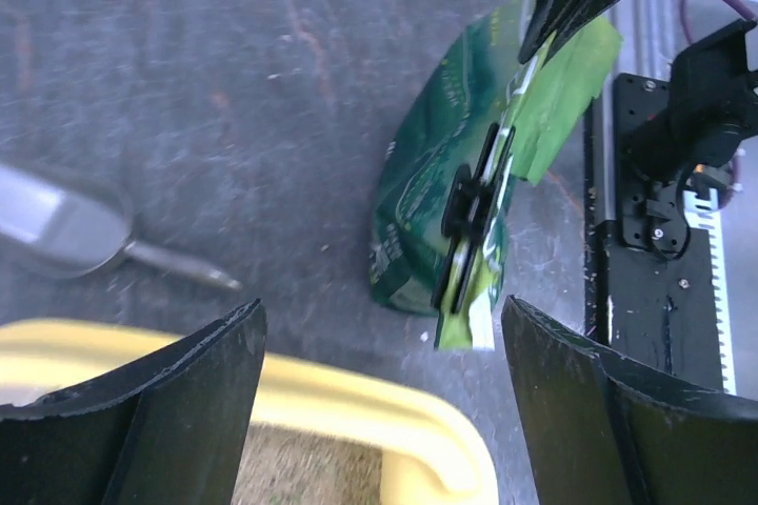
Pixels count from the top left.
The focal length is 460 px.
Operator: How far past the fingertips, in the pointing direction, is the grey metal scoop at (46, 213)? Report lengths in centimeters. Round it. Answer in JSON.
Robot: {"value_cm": 18}
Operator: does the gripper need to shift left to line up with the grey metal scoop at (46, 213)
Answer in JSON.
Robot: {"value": true}
